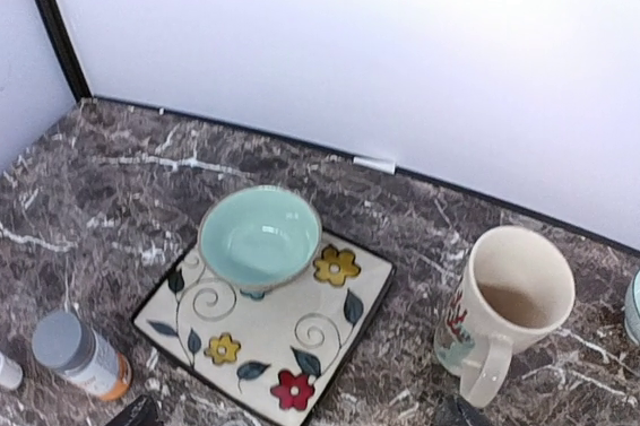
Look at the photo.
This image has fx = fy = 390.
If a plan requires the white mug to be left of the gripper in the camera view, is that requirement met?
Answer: No
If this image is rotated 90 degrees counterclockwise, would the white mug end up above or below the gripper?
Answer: Above
